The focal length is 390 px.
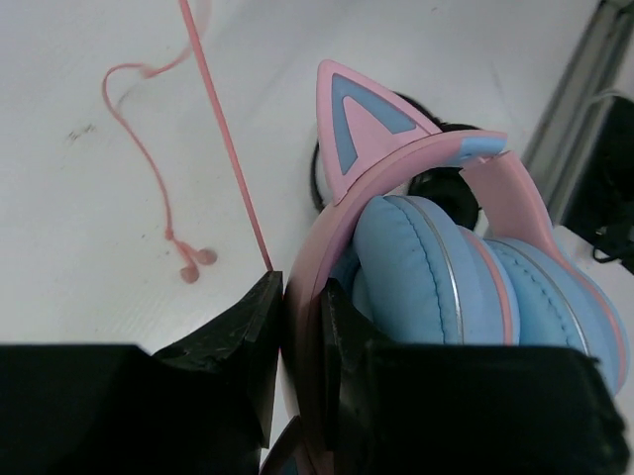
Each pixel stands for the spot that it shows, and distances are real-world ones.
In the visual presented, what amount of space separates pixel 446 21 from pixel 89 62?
0.40 metres

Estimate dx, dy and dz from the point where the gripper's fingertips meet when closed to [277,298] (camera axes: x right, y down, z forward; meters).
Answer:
(-0.006, 0.001, -0.029)

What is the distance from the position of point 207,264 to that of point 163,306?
0.169 ft

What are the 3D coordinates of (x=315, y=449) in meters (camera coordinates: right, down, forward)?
(0.000, 0.066, 0.122)

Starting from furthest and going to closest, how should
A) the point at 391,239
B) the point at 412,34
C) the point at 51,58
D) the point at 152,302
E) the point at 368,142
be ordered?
the point at 412,34
the point at 51,58
the point at 152,302
the point at 368,142
the point at 391,239

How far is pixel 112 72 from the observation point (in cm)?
37.4

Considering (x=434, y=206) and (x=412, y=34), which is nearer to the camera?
(x=434, y=206)

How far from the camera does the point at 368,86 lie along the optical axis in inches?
5.69

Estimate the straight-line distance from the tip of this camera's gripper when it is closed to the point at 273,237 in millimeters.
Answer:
224

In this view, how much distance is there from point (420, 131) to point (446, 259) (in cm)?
5.9

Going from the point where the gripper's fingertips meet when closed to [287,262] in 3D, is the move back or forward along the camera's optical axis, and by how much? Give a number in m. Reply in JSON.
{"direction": "forward", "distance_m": 0.218}

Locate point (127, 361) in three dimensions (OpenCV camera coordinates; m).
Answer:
(-0.017, 0.011, 0.034)

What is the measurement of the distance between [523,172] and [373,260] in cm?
8.3

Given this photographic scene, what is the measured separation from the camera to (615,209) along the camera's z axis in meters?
0.43

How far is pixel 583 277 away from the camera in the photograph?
0.460 feet

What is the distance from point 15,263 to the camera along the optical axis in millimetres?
323

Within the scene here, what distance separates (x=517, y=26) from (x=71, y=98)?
1.697ft

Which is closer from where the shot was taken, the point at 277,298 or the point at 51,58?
the point at 277,298

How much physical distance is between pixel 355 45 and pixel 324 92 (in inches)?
13.33

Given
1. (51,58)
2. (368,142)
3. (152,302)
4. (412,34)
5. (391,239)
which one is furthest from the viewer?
(412,34)

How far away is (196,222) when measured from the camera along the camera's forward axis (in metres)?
0.36

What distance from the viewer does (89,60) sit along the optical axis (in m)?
0.37

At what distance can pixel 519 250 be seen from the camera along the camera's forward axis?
14.6cm

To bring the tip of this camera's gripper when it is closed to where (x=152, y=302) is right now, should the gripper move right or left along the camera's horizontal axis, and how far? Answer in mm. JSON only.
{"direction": "left", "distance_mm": 138}

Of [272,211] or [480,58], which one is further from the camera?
[480,58]

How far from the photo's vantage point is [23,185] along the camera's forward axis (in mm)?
337

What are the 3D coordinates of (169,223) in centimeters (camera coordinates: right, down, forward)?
(-13.4, -1.6, 35.5)
